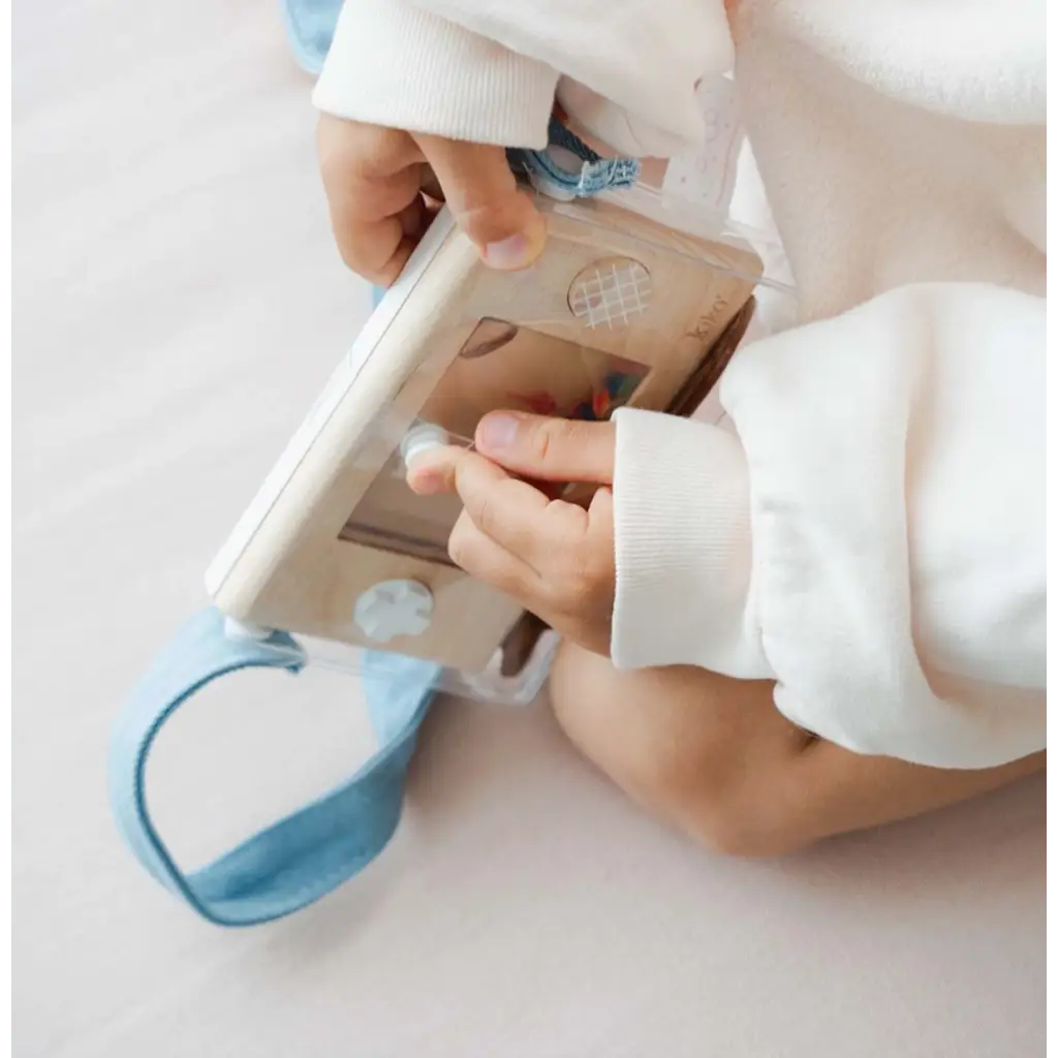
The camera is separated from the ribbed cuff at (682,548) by 13.5 in.
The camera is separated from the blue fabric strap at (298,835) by 17.4 in.
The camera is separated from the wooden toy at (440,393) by 14.7 in.
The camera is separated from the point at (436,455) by 14.8 in.
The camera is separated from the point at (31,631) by 18.2 in.
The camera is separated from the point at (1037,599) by 12.6 in.
